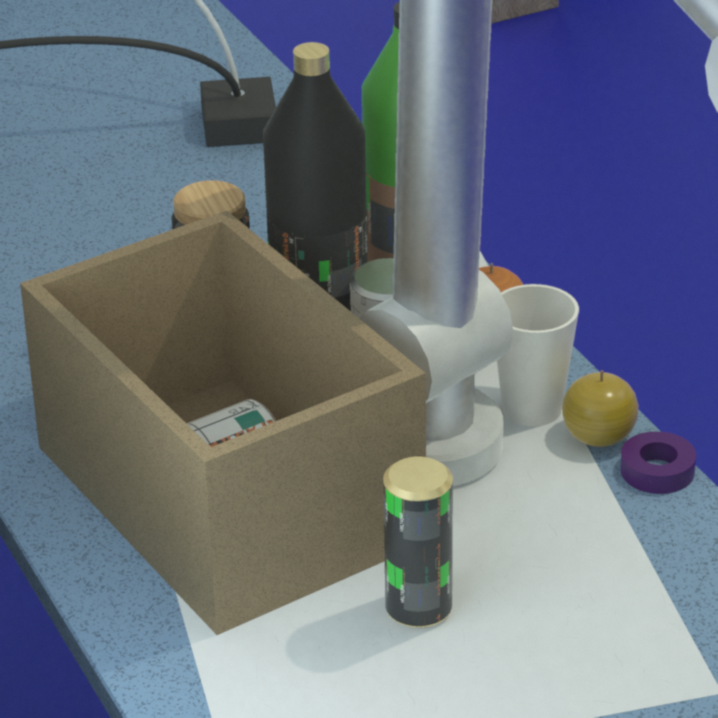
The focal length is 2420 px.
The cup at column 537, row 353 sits 2.06 meters from the camera.
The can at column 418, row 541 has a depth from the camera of 1.85 meters.
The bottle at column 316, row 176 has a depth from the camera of 2.05 meters.
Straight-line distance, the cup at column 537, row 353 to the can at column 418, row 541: 0.28 meters.
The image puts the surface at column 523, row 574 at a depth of 1.95 meters.
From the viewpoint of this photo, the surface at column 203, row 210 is 2.14 meters away.
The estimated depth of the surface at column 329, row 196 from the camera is 2.07 meters.
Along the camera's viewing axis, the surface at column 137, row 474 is 1.93 meters out.
